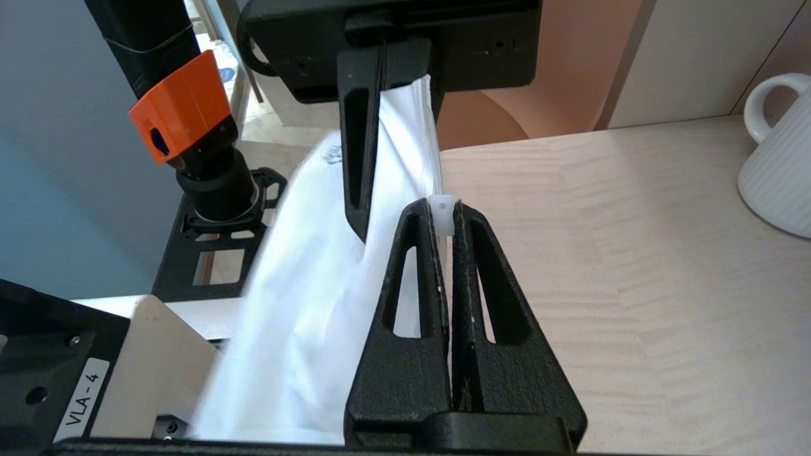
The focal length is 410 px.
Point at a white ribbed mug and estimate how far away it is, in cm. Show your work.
Location: (779, 184)
Edges: (773, 76), (773, 226)
Size in the image = 226 − 76 = 150 px
Actual size ≈ 12.2 cm
Distance from the camera = focal length × actual size / size in the image = 410 × 12.2 / 150 = 33.3 cm
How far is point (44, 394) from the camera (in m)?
0.197
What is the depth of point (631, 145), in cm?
39.4
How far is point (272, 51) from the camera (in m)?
0.172
